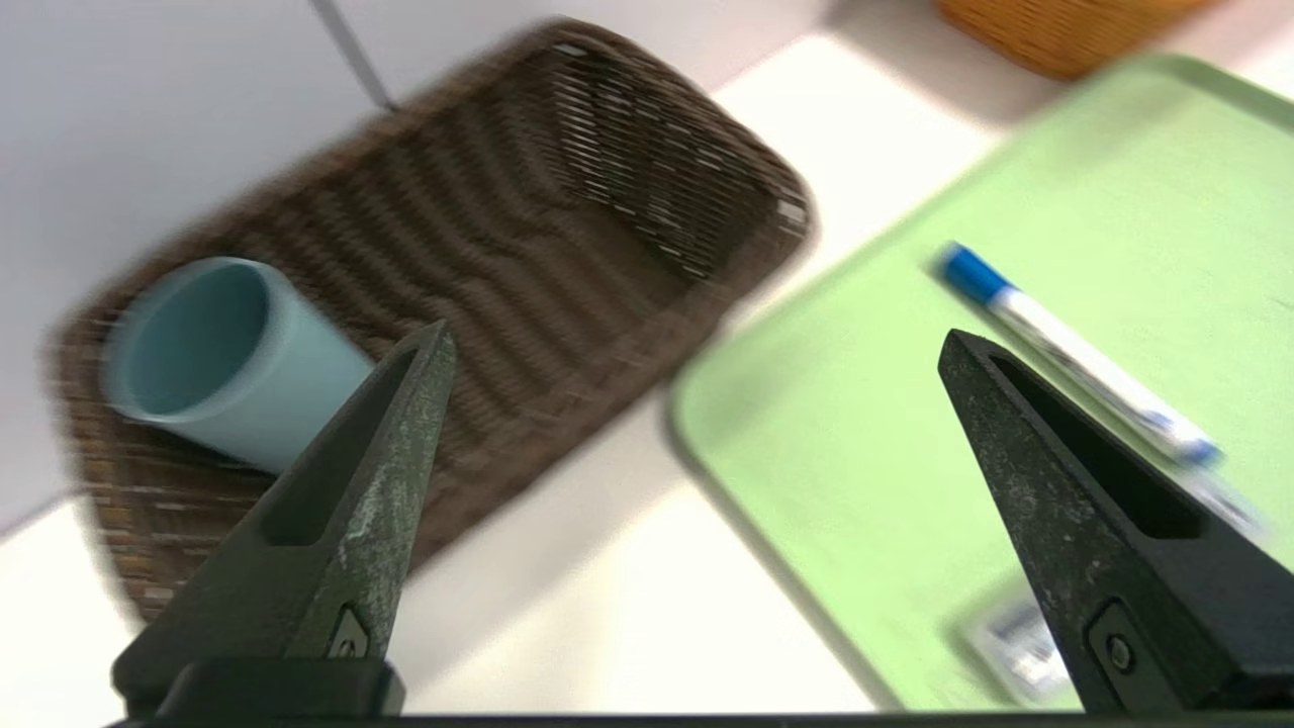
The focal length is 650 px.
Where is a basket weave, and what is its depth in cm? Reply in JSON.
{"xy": [559, 210], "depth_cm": 39.7}
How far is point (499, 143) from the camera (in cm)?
35.2
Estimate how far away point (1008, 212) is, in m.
0.36
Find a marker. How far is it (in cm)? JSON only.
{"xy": [1157, 421], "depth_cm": 27.8}
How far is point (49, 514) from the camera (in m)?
0.36
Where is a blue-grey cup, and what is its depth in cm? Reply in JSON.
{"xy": [222, 304], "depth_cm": 27.6}
